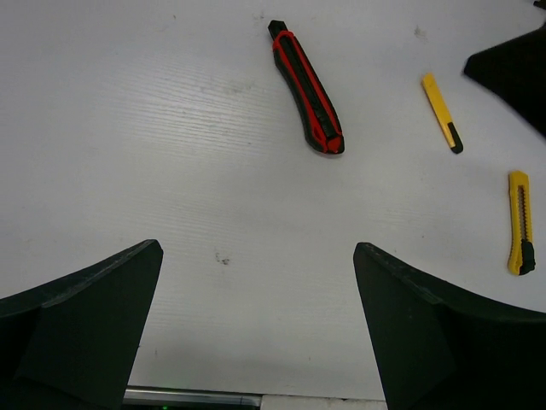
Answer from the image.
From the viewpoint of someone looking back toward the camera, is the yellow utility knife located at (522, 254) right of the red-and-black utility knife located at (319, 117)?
no
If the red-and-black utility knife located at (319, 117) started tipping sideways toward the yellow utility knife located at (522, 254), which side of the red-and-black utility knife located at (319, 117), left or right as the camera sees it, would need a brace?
right
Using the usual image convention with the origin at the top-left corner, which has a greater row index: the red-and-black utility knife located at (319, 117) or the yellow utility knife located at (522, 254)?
the yellow utility knife
